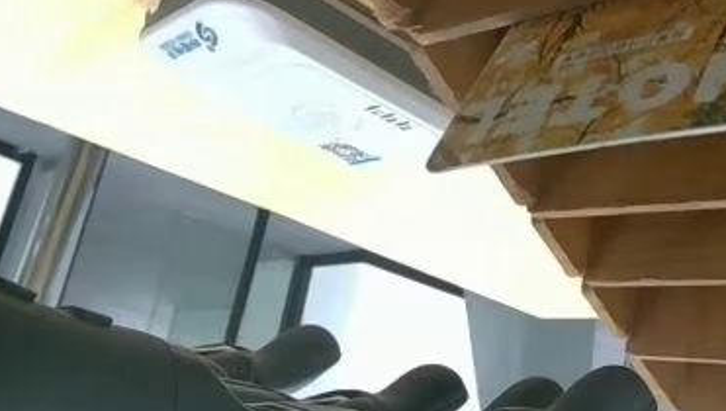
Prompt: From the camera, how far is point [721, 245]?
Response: Around 178 mm.

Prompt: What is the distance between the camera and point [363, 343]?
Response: Around 3758 mm.

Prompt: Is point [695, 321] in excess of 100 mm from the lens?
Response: Yep.

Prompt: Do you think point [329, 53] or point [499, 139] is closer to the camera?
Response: Point [499, 139].

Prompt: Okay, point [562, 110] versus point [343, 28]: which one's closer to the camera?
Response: Point [562, 110].

